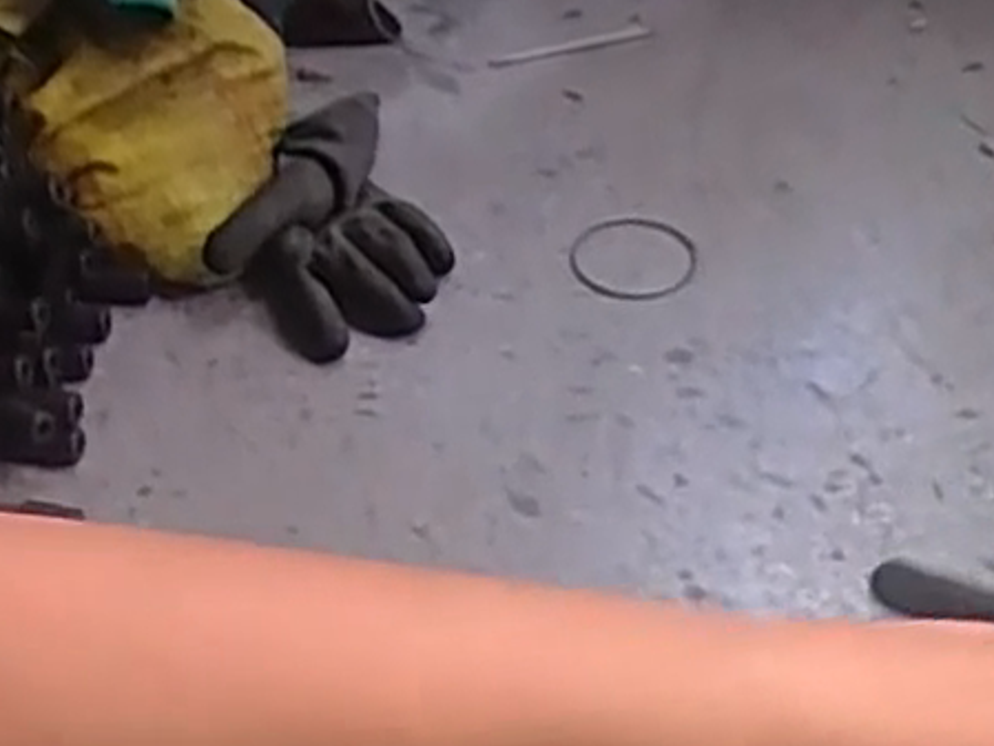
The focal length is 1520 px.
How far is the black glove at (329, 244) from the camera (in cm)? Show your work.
Endpoints: (293, 119), (403, 339)
Physical size ≈ 14.2 cm
Size in pixels = √((403 - 293)² + (339 - 119)²) = 246 px
Depth = focal length × physical size / size in pixels = 1520 × 14.2 / 246 = 87.7 cm
